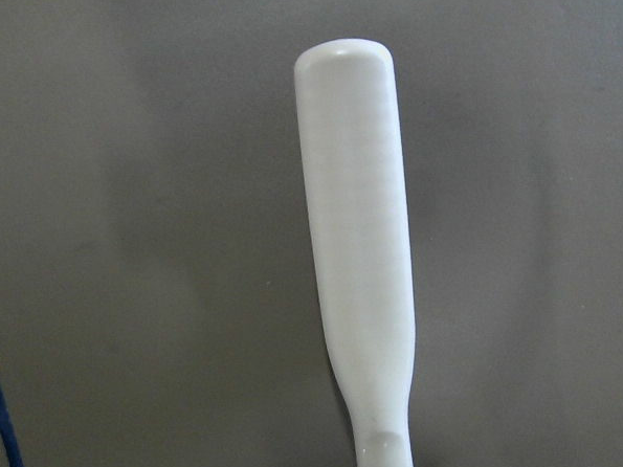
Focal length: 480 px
Q: how far away is the spot at pixel <129, 96> from the camera in this shot
(Unit: centimetres) Roughly is fine. Write numbers in words.
A: Twenty-five centimetres
Q: how far away is the spot at pixel <475, 393> from the camera in this shot
(Unit: centimetres) Roughly is fine. Write numbers in words.
A: Twenty-seven centimetres
Q: how far away is the spot at pixel <42, 181> from the camera in this shot
(Unit: centimetres) Roughly is fine. Write numbers in words.
A: Twenty-five centimetres
Q: how far away is the spot at pixel <333, 217> from the camera in this shot
(Unit: centimetres) Roughly is fine. Write numbers in words.
A: Nineteen centimetres
Q: how far away is the spot at pixel <279, 418> from the camera in this shot
(Unit: centimetres) Roughly is fine. Write numbers in words.
A: Twenty-seven centimetres
Q: how far away is the spot at pixel <561, 42> from the camera in this shot
(Unit: centimetres) Roughly is fine. Write numbers in words.
A: Twenty-four centimetres
Q: distance from camera to the spot at pixel <169, 51>? (Unit: centimetres) Roughly is fine. Write numbers in words.
A: Twenty-four centimetres
